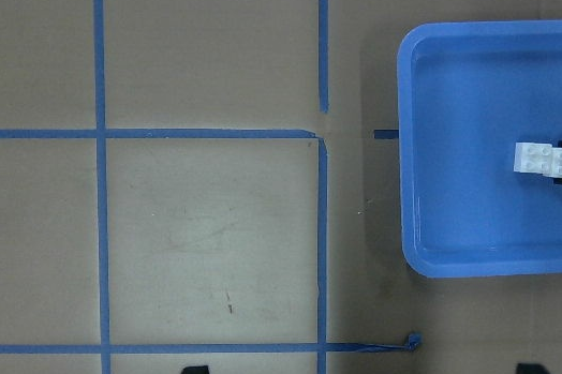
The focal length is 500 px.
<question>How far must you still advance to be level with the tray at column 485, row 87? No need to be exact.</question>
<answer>0.40 metres</answer>
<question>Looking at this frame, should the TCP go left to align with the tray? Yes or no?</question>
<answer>no</answer>
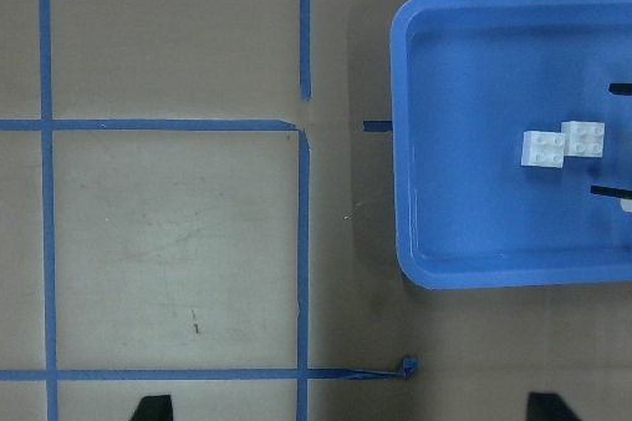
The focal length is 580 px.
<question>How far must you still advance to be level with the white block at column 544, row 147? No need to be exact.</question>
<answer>0.38 metres</answer>
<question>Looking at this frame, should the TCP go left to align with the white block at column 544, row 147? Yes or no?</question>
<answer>no</answer>
